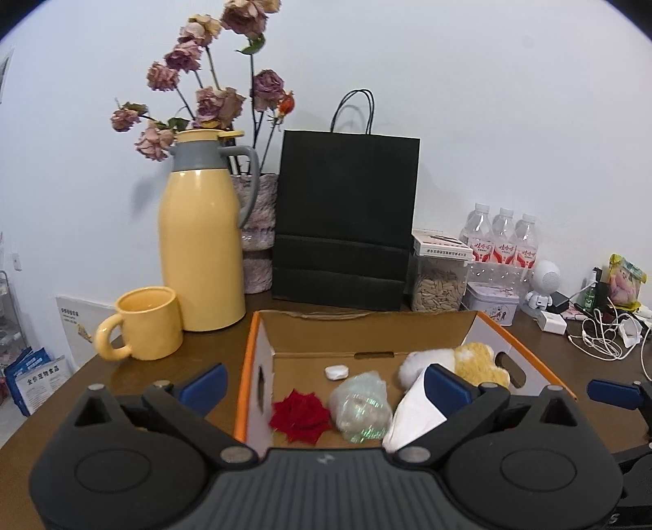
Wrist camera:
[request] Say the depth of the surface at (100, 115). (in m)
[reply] 0.583
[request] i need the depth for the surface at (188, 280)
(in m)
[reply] 0.416
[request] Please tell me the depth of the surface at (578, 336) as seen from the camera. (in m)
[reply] 0.486
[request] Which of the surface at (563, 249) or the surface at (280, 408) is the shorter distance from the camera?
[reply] surface at (280, 408)
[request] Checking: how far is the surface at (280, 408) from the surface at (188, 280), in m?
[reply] 0.248
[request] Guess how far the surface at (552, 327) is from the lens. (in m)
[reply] 0.504
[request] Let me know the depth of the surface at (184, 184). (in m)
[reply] 0.382
